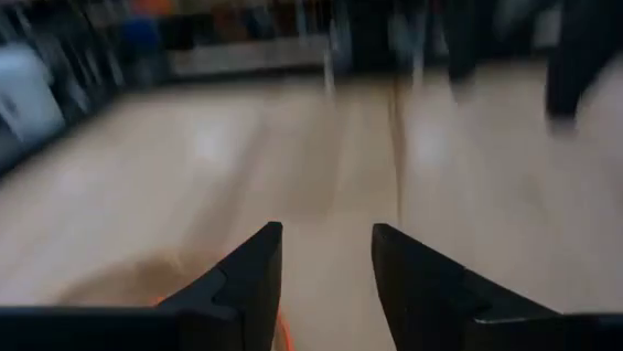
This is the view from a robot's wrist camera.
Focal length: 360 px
In camera coordinates, the spot at <341, 119> has a depth of 0.359 metres.
Measured from the camera, the spot at <7, 225> is 0.275 metres away.
The depth of the spot at <121, 225> is 0.257 metres.
Seen from the camera, the spot at <300, 192> lies at a depth of 0.265 metres.
The segment joining the spot at <64, 233> and the spot at <7, 225> has a length of 0.062 metres.
Taking depth into account, the spot at <423, 198> and the spot at <341, 119> are 0.145 metres apart.
